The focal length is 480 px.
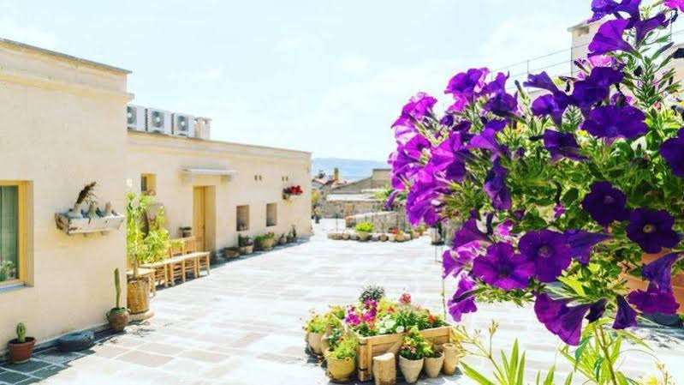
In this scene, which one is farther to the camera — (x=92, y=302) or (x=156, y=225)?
(x=156, y=225)

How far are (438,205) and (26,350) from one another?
294 inches

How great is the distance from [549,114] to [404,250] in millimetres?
17839

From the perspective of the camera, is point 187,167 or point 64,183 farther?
point 187,167

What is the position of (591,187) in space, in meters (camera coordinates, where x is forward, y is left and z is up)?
(0.90, -0.47, 0.01)

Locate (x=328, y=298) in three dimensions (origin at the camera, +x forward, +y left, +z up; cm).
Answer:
(1057, 30, -234)

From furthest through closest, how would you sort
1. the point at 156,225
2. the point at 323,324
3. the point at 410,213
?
the point at 156,225
the point at 323,324
the point at 410,213

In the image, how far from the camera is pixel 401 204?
182cm

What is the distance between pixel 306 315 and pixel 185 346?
8.13 feet

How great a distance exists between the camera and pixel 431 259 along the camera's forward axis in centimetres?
1631

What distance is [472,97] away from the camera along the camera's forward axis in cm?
122

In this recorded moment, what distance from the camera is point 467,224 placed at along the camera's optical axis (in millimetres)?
1139

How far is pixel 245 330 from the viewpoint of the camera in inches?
322

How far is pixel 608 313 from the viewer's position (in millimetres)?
1234

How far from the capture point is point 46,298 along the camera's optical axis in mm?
7371

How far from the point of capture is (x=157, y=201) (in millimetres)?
13750

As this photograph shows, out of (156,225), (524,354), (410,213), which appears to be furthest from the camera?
(156,225)

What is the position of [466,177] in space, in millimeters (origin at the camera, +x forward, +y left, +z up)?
(1138, -297, 35)

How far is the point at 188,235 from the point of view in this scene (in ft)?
47.8

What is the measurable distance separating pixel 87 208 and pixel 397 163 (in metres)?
7.87

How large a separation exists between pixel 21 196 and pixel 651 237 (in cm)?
829

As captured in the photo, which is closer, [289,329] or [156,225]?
[289,329]

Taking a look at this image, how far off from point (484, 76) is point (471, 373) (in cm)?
118
